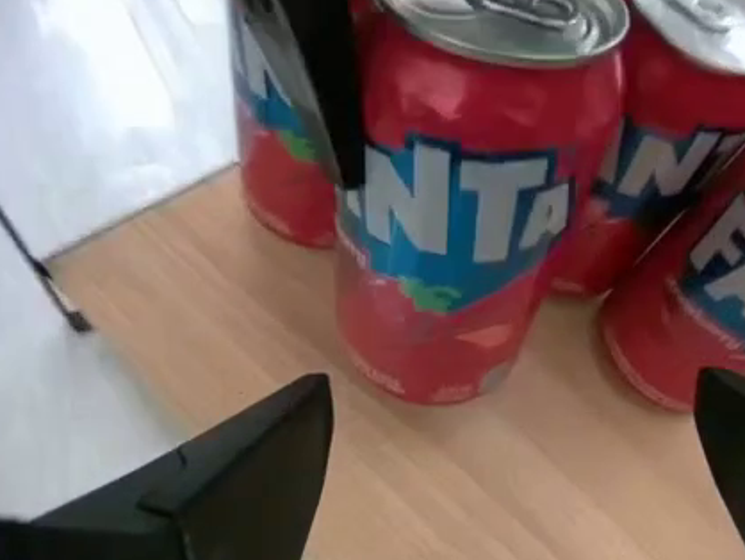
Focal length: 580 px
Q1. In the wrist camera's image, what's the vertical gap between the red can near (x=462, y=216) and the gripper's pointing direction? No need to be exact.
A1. up 0.03 m

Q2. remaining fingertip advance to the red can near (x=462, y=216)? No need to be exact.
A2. 0.03 m

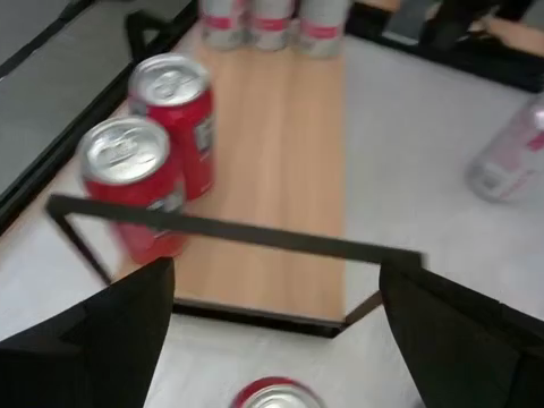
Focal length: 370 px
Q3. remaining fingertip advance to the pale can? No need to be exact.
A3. 0.25 m

